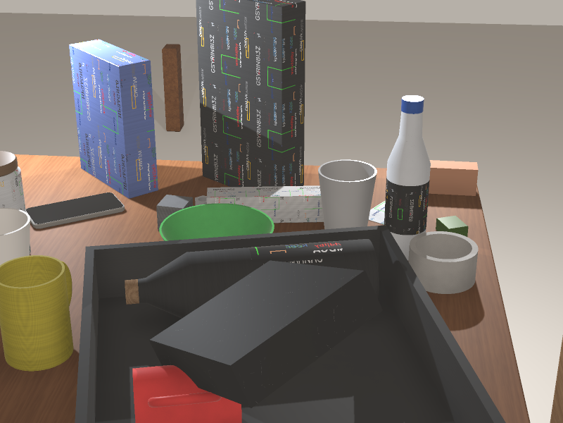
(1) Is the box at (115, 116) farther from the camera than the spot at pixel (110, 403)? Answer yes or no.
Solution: yes
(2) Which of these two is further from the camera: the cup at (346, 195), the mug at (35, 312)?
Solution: the cup
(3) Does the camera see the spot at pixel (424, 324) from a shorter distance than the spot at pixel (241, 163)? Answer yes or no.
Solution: yes
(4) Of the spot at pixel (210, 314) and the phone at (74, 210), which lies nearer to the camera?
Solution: the spot at pixel (210, 314)
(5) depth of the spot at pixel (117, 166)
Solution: 1.54 meters
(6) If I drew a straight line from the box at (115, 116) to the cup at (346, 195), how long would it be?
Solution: 0.41 meters
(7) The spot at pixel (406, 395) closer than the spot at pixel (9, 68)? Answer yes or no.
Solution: yes
